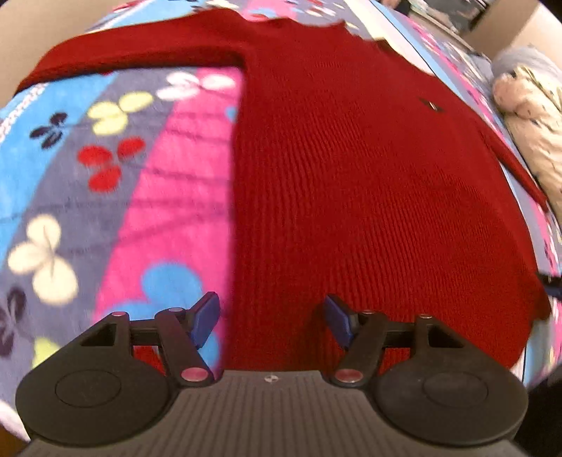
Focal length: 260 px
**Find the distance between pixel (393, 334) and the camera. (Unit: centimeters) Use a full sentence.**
The distance between the lens and pixel (393, 334) is 8.8 cm.

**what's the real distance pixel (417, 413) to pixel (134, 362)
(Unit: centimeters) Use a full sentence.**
The segment joining pixel (417, 413) and pixel (134, 362) has a length of 7.2 cm.

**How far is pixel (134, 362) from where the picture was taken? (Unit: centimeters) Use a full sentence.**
The distance between the lens and pixel (134, 362) is 5.9 cm.

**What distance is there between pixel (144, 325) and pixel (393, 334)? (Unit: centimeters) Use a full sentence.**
Between pixel (144, 325) and pixel (393, 334), the distance is 9.3 cm.

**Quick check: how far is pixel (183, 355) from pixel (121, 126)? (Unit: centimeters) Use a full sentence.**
The Euclidean distance from pixel (183, 355) to pixel (121, 126) measures 19.6 cm.

